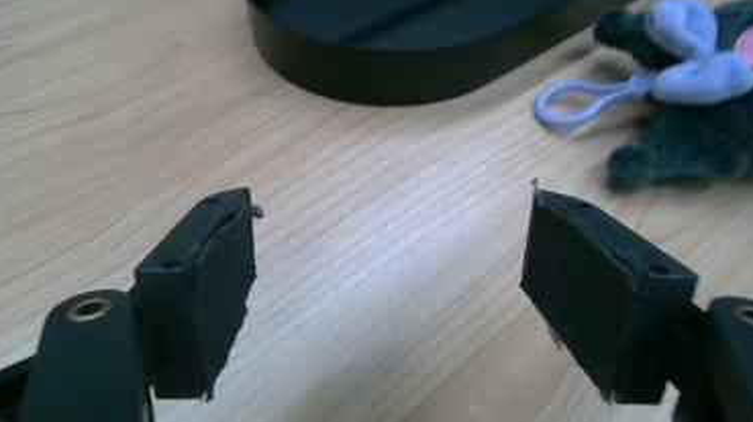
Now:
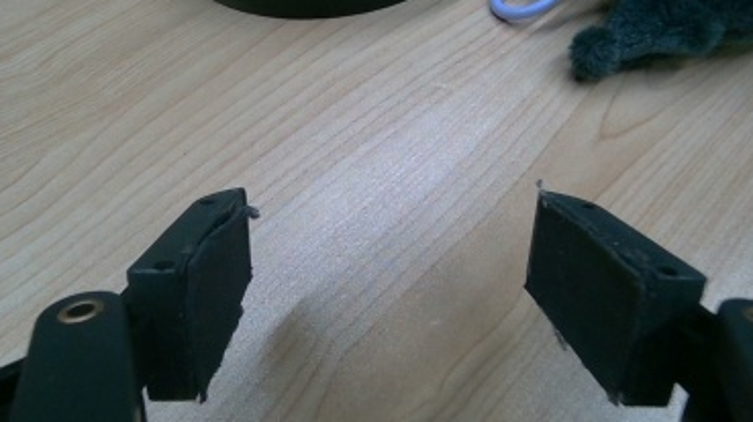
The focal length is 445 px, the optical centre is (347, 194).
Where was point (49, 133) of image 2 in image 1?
[136, 189]
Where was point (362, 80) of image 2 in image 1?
[416, 169]
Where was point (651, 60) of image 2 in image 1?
[681, 177]
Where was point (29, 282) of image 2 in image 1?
hidden
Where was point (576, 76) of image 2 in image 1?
[612, 186]
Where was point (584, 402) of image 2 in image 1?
out of view
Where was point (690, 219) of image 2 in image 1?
hidden
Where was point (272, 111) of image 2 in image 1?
[335, 190]
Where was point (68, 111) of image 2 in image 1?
[153, 170]
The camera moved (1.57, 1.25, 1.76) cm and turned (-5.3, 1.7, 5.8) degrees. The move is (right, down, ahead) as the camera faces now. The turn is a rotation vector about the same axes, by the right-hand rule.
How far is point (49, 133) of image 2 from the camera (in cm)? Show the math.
Match in image 1: (136, 189)
Lens distortion: small
With the camera's turn undone = (136, 189) rotated by (5.3, -1.7, -5.8) degrees = (117, 170)
Shift in x = 117 - 49 = 68 px
Pixels from centre = 117 - 347 = -230 px
Depth = (focal length * move right - pixels from centre * move ahead) / shift = (445 * 1.57 - (-230) * 1.76) / 68 = (698.65 - (-404.8)) / 68 = 1103.45 / 68 = 16.2 cm
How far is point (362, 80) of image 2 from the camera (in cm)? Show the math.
Match in image 1: (416, 169)
Lens distortion: small
With the camera's turn undone = (416, 169) rotated by (5.3, -1.7, -5.8) degrees = (398, 121)
Shift in y = 121 - 80 = 41 px
Pixels from centre = 121 - 194 = -73 px
Depth = (focal length * move down - pixels from centre * move ahead) / shift = (445 * 1.25 - (-73) * 1.76) / 41 = (556.25 - (-128.48)) / 41 = 684.73 / 41 = 16.7 cm
